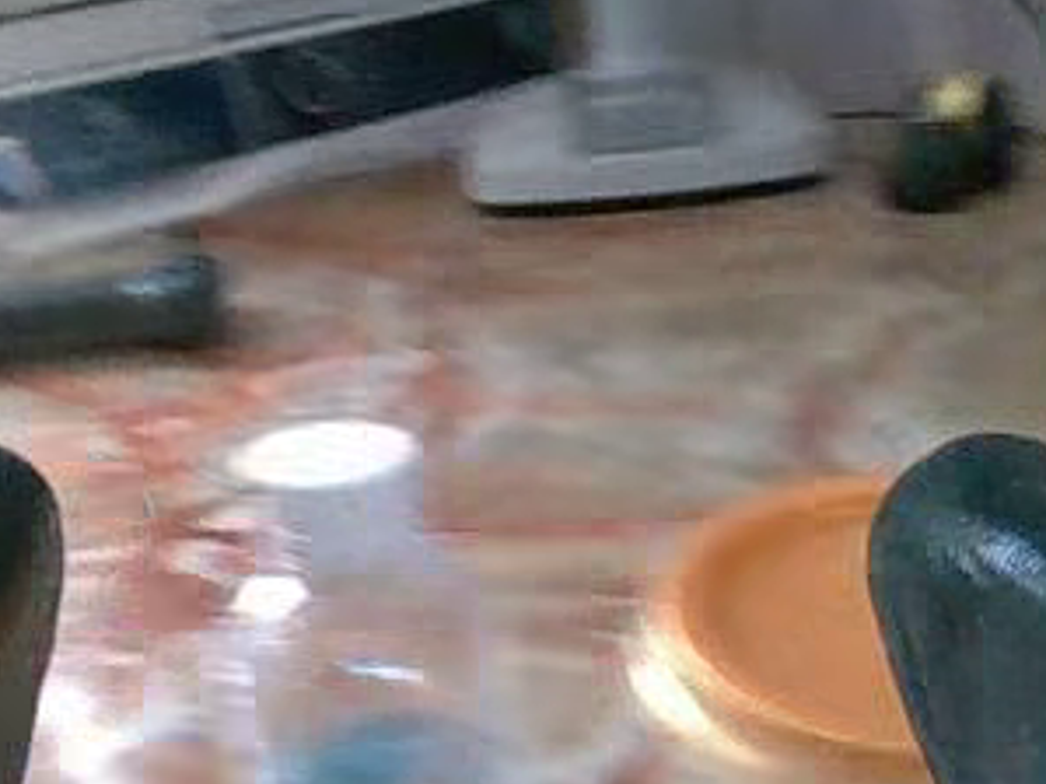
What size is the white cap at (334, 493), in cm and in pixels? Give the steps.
True size: about 2.7 cm
Opposite edges: (267, 493), (421, 493)
Apparent size = 421 - 267 = 154 px
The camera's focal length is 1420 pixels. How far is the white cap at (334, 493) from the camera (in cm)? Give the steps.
Depth = focal length * true size / apparent size = 1420 * 2.7 / 154 = 24.9 cm
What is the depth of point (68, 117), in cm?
111.0
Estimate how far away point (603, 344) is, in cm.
66.3
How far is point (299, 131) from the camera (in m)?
1.20
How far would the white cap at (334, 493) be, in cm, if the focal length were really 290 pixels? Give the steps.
Depth = focal length * true size / apparent size = 290 * 2.7 / 154 = 5.1 cm
